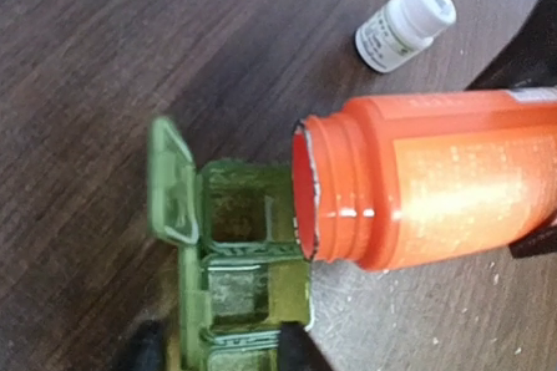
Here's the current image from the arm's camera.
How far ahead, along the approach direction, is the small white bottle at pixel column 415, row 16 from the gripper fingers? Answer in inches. 4.6 inches
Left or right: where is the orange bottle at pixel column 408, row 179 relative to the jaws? right
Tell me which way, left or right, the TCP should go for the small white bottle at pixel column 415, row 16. right
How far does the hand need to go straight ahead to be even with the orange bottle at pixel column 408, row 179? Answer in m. 0.021 metres
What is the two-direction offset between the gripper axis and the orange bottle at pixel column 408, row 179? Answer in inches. right 1.8 inches, up 1.3 inches
